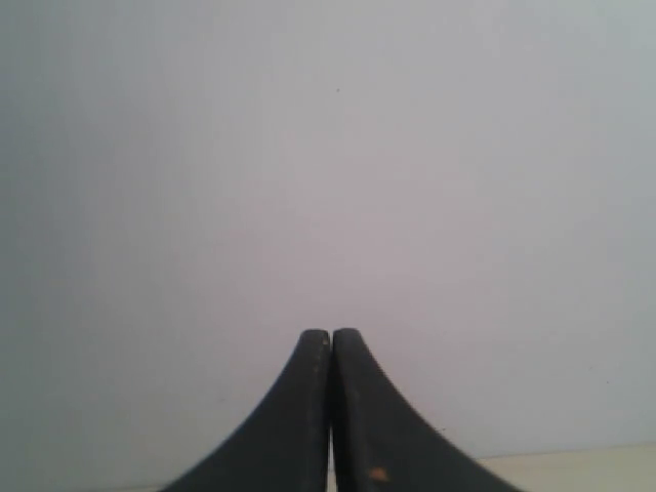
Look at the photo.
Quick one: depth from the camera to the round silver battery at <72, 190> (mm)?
I don't see any round silver battery in this image.
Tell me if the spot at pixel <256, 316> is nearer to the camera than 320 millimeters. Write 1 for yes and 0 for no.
0
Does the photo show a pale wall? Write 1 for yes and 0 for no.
1
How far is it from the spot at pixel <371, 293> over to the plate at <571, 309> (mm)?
I can't tell, because I don't see any plate.
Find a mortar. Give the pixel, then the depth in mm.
I'd need a view that shows the mortar, and this one doesn't.
